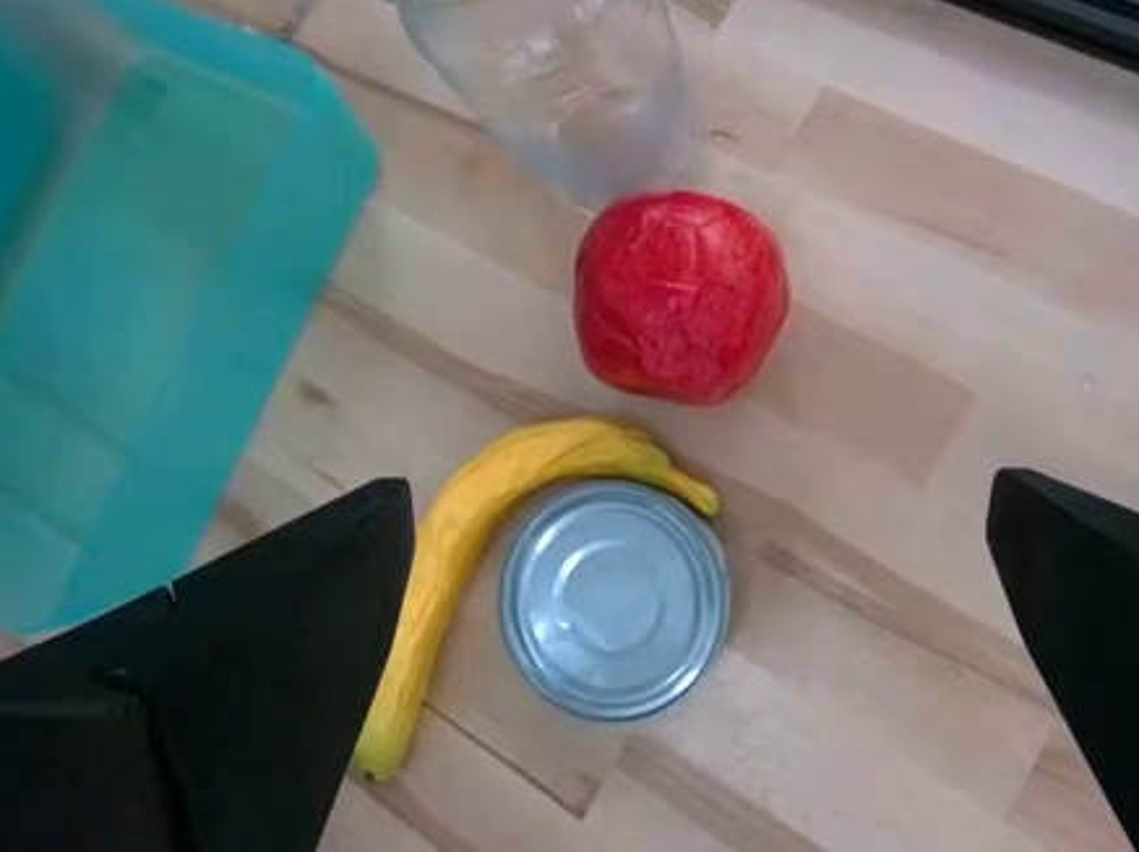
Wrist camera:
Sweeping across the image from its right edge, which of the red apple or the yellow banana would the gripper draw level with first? the red apple
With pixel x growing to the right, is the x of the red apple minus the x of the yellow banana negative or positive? positive
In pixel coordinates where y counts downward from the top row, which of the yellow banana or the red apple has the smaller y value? the red apple
